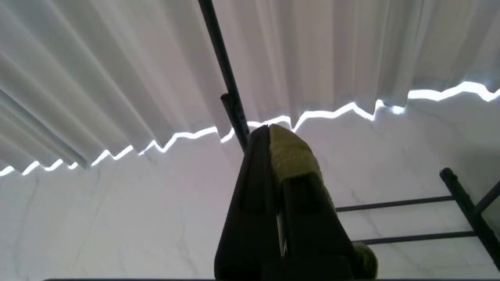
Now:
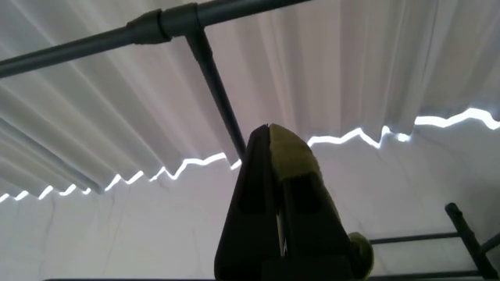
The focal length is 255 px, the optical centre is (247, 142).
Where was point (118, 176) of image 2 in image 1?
[106, 152]
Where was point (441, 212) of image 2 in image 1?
[435, 177]
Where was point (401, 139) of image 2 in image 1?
[395, 111]
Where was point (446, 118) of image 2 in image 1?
[440, 91]
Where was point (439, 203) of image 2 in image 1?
[433, 169]
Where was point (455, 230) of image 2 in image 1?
[449, 194]
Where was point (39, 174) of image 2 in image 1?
[26, 147]
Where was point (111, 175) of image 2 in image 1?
[99, 149]
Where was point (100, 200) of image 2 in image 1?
[85, 175]
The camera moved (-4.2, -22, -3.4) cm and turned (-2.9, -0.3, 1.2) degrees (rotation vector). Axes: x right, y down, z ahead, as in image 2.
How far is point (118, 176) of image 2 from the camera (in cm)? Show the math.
Same point in image 1: (106, 152)
Lens distortion: small
Without the rotation = (106, 152) rotated by (2.9, 0.3, -1.2) degrees = (108, 142)
Parallax in y = 142 - 176 = -34 px
Pixels from centre = 142 - 142 = 0 px
Depth = (focal length · move down - pixels from centre · move ahead) / parallax = (255 · (-22) - 0 · (-3.4)) / (-34) = (-5610 - 0) / (-34) = -5610 / (-34) = 165.0 cm
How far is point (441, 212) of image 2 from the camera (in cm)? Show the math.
Same point in image 1: (435, 177)
Lens distortion: small
Without the rotation = (435, 177) rotated by (2.9, 0.3, -1.2) degrees = (437, 160)
Parallax in y = 160 - 212 = -52 px
Pixels from centre = 160 - 142 = 18 px
Depth = (focal length · move down - pixels from centre · move ahead) / parallax = (255 · (-22) - 18 · (-3.4)) / (-52) = (-5610 - (-61.2)) / (-52) = -5548.8 / (-52) = 106.7 cm
